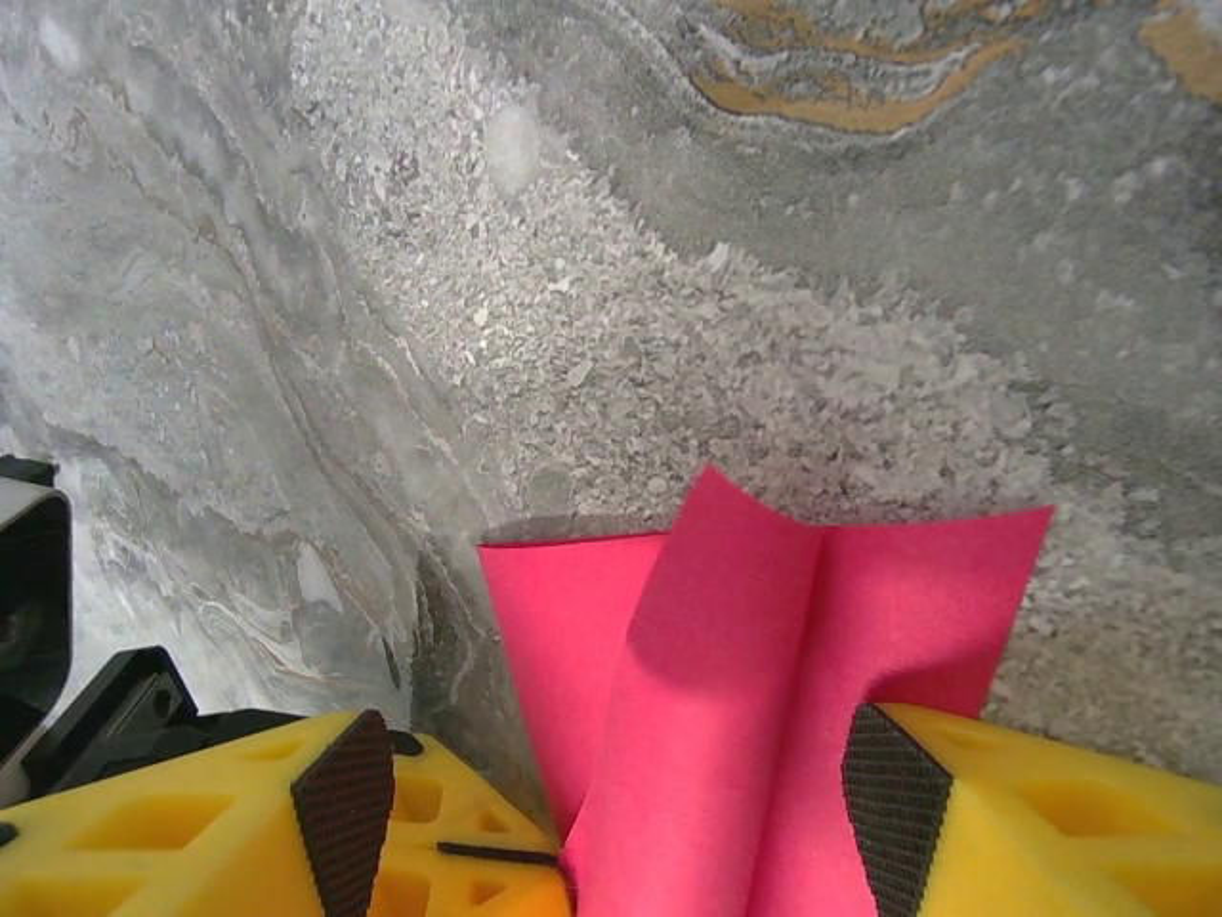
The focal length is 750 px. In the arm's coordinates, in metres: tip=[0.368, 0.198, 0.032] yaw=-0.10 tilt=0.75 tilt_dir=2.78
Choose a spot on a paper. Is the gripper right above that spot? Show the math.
Paper: pixel (694, 667)
Going straight down, the gripper lands at: (686, 695)
Offset right in the image ~ 0.000 m
Offset up in the image ~ 0.004 m
Image right, in the arm's axes = (cos(yaw), sin(yaw)) = (cos(-0.10), sin(-0.10)) = (0.995, -0.100)
Image up, in the arm's axes = (-sin(yaw), cos(yaw)) = (0.100, 0.995)
Move = offset right * image right + offset up * image up = 0.000 * (0.995, -0.100) + 0.004 * (0.100, 0.995) = (0.000, 0.004) m
New position = tip + move = (0.368, 0.198) + (0.000, 0.004) = (0.368, 0.202) m
Distance to move = sqrt(0.000**2 + 0.004**2) = 0.004 m
Lined up (within 0.02 m)? 0.004 < 0.02, so yes
